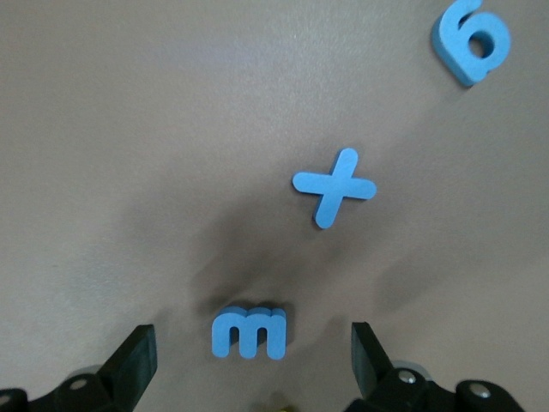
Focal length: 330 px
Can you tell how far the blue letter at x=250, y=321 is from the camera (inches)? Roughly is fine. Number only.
6
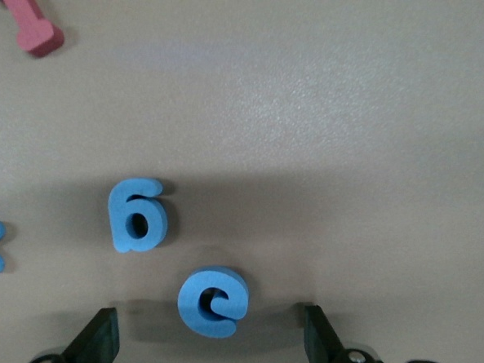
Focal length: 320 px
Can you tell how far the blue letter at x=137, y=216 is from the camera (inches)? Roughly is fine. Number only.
6
